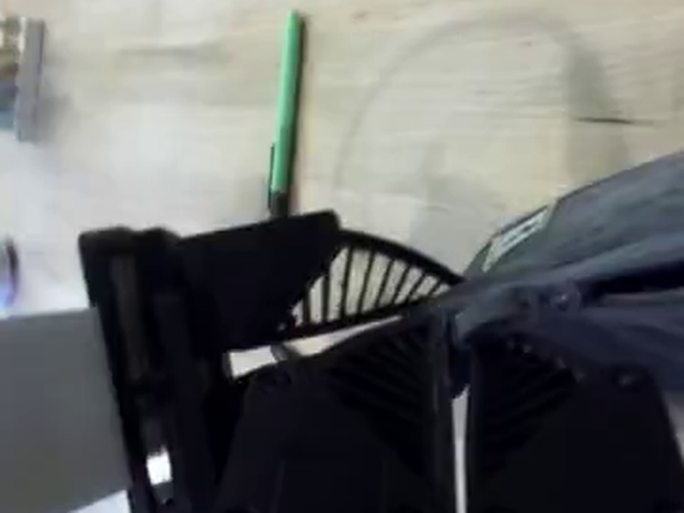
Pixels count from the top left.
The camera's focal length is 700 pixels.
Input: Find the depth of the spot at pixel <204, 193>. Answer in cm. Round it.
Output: The camera is separated from the spot at pixel <204, 193> by 53 cm.
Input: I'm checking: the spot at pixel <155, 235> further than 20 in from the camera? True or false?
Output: false
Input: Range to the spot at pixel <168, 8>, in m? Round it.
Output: Seen from the camera, the spot at pixel <168, 8> lies at a depth of 0.58 m.
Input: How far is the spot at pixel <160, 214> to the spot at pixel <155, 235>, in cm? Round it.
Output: Taking depth into account, the spot at pixel <160, 214> and the spot at pixel <155, 235> are 36 cm apart.
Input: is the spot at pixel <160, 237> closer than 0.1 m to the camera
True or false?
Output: false
